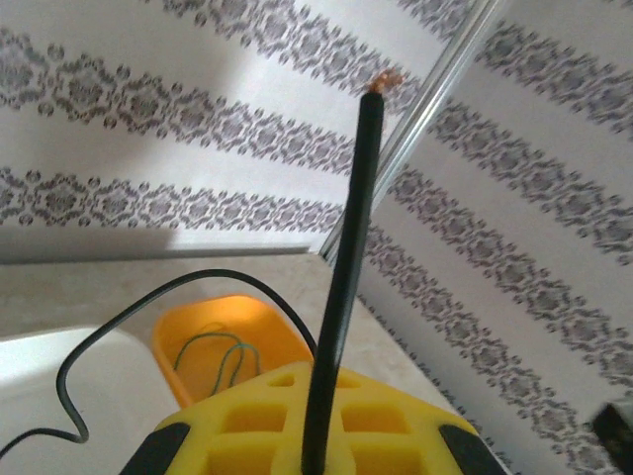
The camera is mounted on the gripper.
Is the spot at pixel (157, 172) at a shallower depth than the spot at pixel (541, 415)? Yep.
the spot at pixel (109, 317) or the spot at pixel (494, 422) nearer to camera The spot at pixel (109, 317).
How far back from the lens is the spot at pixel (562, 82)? Approx. 56.0 cm.
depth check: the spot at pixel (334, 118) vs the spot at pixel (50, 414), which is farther The spot at pixel (334, 118).
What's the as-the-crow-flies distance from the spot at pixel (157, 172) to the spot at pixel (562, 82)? Approx. 58.2 cm.
